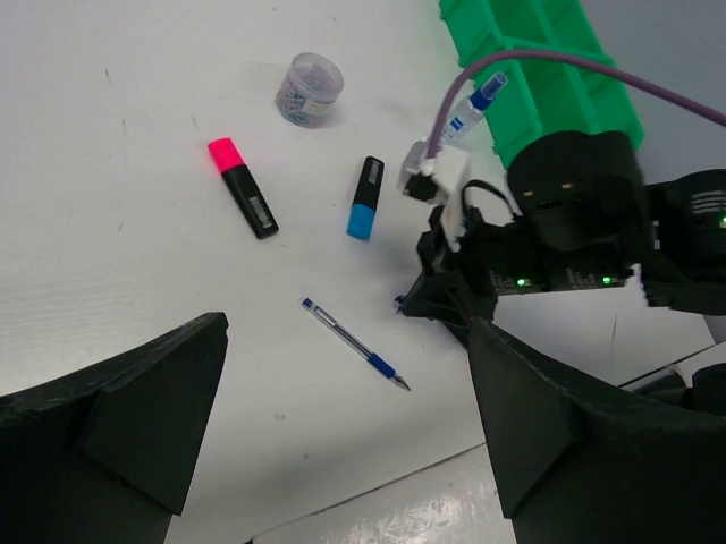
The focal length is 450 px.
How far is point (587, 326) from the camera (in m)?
0.58
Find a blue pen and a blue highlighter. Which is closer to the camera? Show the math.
Blue pen: at (309, 305), depth ≈ 42.3 cm
Blue highlighter: at (361, 218), depth ≈ 46.9 cm
Comparison: 42.3 < 46.9
Answer: blue pen
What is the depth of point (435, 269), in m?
0.34
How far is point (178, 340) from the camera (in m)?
0.12
